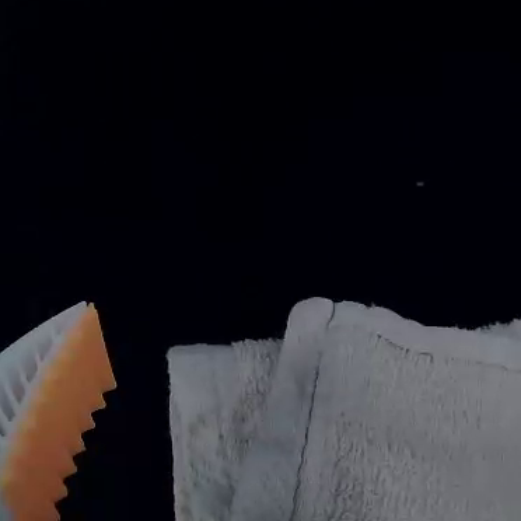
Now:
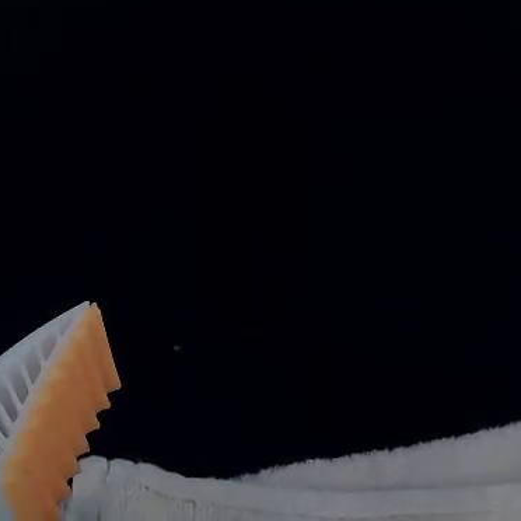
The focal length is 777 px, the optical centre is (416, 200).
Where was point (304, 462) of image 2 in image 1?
out of view
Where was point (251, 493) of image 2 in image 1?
[498, 347]
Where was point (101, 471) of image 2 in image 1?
[323, 316]
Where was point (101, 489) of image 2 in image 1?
[322, 337]
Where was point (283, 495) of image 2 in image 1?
out of view
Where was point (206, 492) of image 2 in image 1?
[448, 343]
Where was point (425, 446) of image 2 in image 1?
out of view
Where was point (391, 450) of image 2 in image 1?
out of view
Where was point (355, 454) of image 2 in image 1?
out of view
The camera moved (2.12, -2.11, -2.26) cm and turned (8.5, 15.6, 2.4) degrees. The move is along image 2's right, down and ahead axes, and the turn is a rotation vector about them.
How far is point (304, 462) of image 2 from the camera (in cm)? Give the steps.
Match in image 1: out of view, so can't triangulate
Estimated depth ≈ 25.5 cm
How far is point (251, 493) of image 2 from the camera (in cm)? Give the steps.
Match in image 1: (498, 347)
Lens distortion: too large to triangulate
Estimated depth ≈ 22.1 cm
